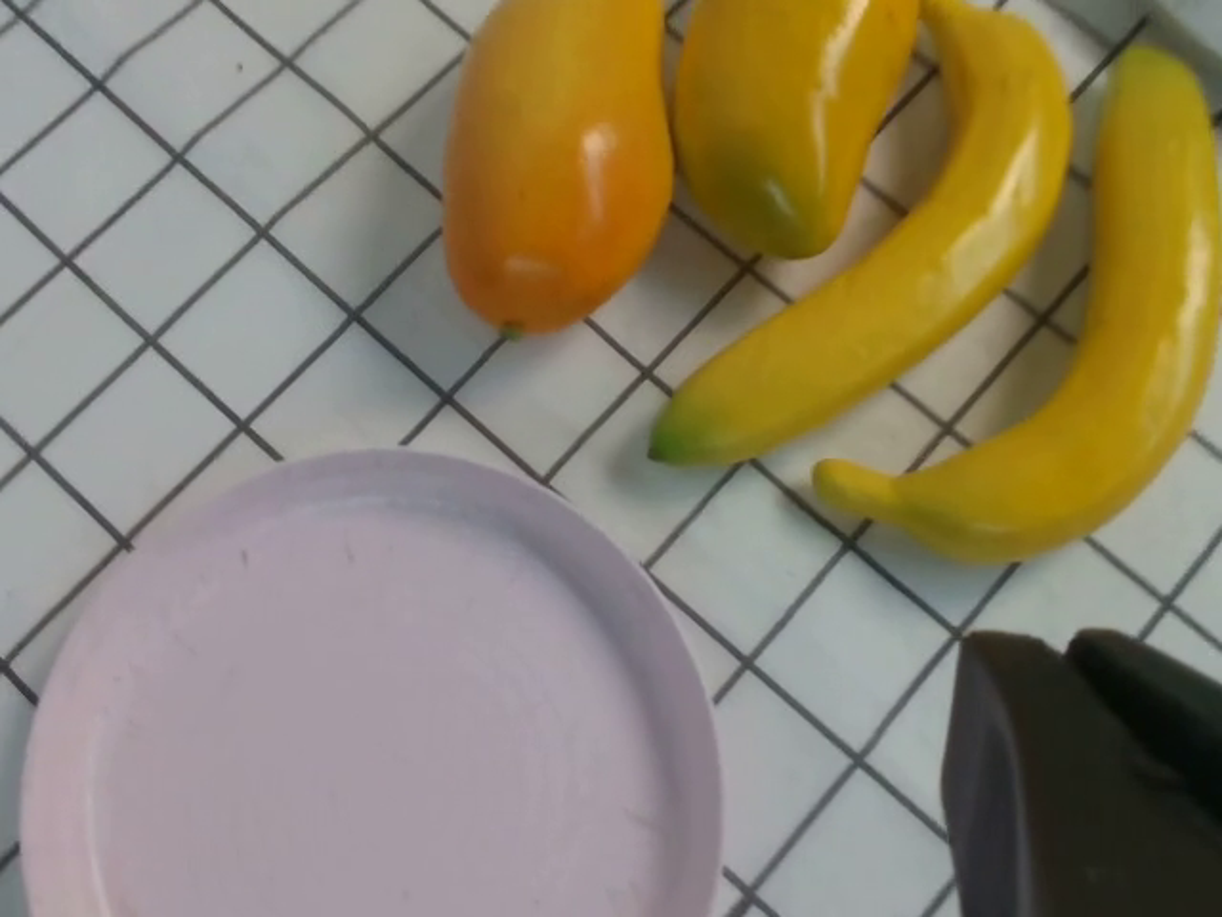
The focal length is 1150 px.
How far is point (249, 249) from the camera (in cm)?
35.4
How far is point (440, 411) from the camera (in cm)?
33.9
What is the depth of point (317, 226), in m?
0.355
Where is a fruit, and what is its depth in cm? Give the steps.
Location: (558, 148)
Edges: (445, 166), (673, 166)
Size in the image = 673 - 445 = 228 px
True size ≈ 6.2 cm
Depth = focal length * true size / size in the image = 1150 * 6.2 / 228 = 31.3 cm
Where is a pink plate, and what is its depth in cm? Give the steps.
Location: (384, 688)
Edges: (48, 683), (699, 683)
Size in the image = 699 - 48 = 651 px
True size ≈ 17.3 cm
Depth = focal length * true size / size in the image = 1150 * 17.3 / 651 = 30.6 cm
